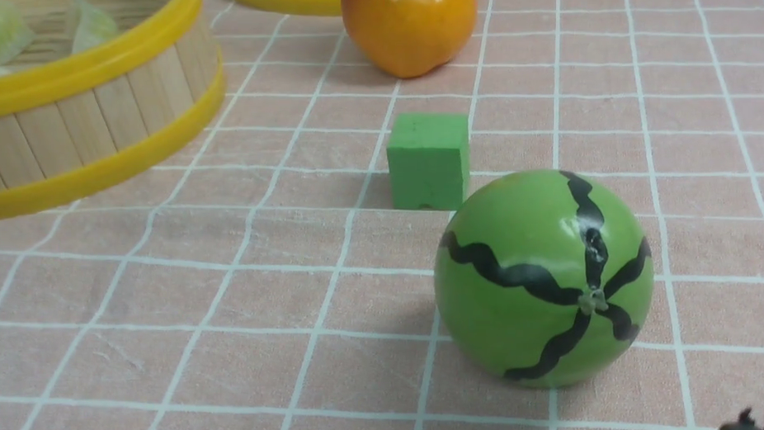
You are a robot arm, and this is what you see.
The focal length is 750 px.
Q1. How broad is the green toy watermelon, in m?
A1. 0.07 m

